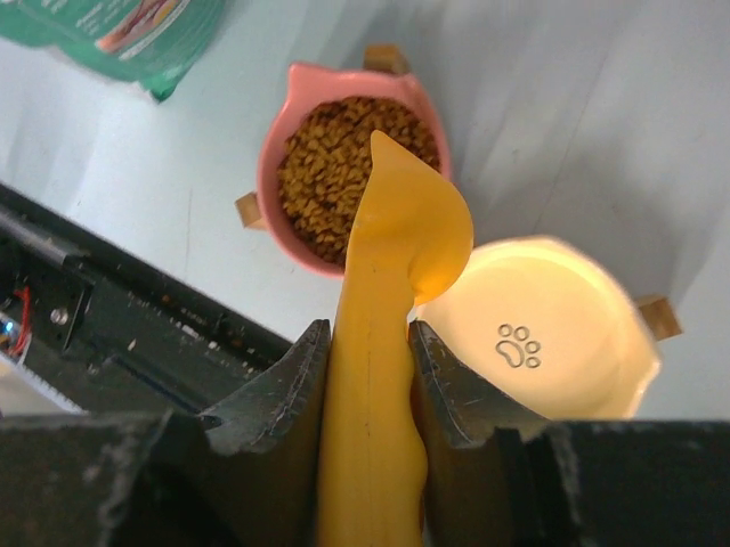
Distance of the spot at 440,109 from the lens, in cm? 33.5 centimeters
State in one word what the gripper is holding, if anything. Scoop
Estimate depth: the yellow bowl near 559,353. Give it in cm. 28.3 centimeters
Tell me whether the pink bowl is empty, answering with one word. No
What is the distance between the camera and the orange scoop near 399,228, in cm? 17.3 centimeters
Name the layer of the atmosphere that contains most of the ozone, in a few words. The stratosphere
The spot at 366,494 or the spot at 400,70, farther from camera? The spot at 400,70
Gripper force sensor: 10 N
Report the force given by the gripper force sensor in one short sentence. The gripper force sensor reads 10 N.
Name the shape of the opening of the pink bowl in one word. Round
